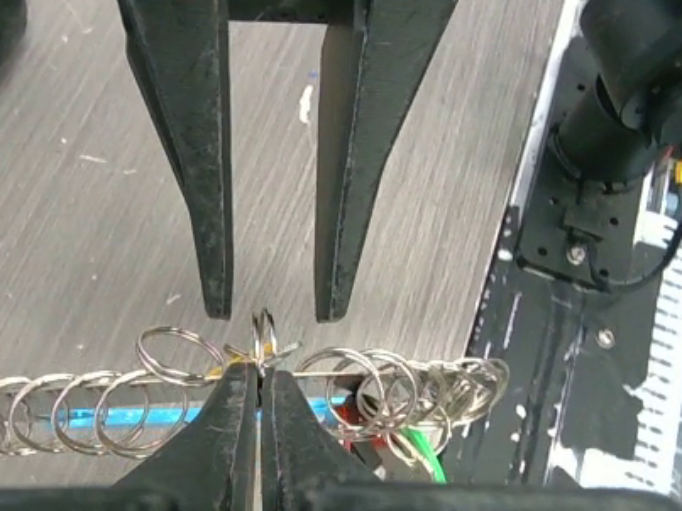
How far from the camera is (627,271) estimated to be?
0.44m

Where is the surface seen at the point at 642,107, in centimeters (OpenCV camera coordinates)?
(15.9, -7.8, 37.9)

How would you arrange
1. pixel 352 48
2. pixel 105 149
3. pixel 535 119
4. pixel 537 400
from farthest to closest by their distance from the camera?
1. pixel 535 119
2. pixel 105 149
3. pixel 537 400
4. pixel 352 48

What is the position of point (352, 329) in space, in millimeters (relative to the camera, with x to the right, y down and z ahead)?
(6, 45, 404)

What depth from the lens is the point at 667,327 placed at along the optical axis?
0.44 meters

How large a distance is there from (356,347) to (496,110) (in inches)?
8.28

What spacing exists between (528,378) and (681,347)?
0.335 ft

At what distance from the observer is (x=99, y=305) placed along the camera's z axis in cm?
38.5

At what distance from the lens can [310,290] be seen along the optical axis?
0.41 m

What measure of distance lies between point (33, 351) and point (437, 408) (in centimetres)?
27.3

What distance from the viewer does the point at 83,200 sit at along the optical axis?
16.27 inches

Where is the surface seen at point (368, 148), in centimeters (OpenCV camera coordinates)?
(0.5, -2.1, 13.4)

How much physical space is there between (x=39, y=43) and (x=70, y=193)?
129mm

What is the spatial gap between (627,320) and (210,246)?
36.0 cm

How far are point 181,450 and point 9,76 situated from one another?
439mm

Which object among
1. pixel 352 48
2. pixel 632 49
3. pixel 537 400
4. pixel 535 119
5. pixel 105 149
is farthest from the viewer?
pixel 535 119

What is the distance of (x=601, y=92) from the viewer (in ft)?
1.39

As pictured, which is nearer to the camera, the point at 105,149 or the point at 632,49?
the point at 632,49

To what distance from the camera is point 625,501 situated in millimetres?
36

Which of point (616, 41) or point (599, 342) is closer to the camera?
point (616, 41)

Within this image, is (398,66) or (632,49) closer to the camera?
(398,66)

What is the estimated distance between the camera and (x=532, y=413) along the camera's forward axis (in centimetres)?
39.7

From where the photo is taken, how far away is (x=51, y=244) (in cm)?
39.7
